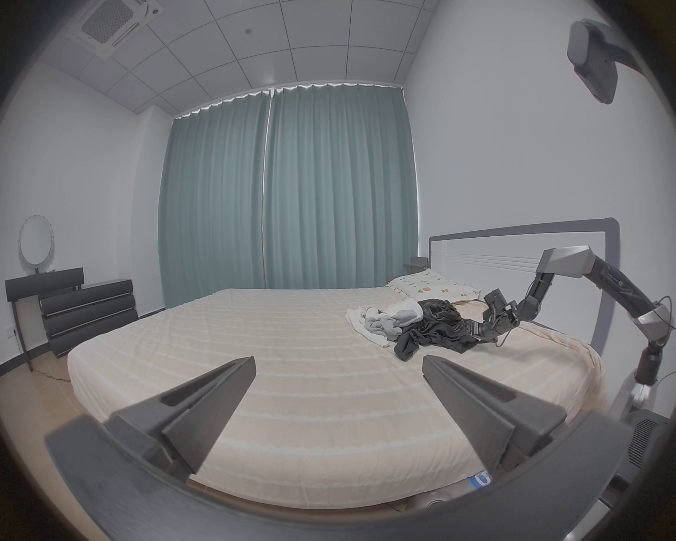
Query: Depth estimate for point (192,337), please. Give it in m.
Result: 0.63 metres
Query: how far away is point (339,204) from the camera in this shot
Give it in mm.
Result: 1883 millimetres
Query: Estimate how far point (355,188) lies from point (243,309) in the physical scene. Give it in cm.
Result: 159 centimetres
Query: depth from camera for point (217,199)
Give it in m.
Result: 1.84 metres
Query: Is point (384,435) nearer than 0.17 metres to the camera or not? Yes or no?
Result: no
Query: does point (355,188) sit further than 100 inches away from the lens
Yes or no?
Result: no
